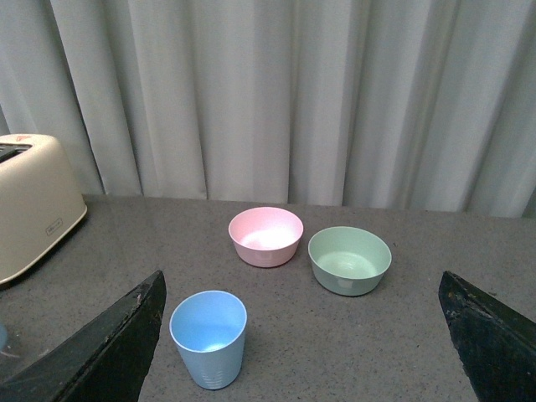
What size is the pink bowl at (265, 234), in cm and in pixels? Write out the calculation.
Real span ≈ 11.4 cm
Edge pixels: (230, 237), (301, 237)
Span in pixels = 301 - 230 = 71 px
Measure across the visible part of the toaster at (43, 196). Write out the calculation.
Real span ≈ 20.0 cm
Edge pixels: (43, 135), (43, 255)
Span in pixels = 255 - 135 = 120 px
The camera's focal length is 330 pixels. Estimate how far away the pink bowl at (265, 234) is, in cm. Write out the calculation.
Depth = focal length · real span / span in pixels = 330 · 11.4 / 71 = 53.0 cm
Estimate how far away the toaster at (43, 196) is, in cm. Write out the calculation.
Depth = focal length · real span / span in pixels = 330 · 20.0 / 120 = 55.0 cm
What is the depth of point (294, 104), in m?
0.612
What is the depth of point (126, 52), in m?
0.571
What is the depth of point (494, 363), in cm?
7.8
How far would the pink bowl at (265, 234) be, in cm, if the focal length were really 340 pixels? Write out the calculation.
Depth = focal length · real span / span in pixels = 340 · 11.4 / 71 = 54.6 cm
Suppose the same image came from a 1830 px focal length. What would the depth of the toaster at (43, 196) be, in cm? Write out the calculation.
Depth = focal length · real span / span in pixels = 1830 · 20.0 / 120 = 305.0 cm
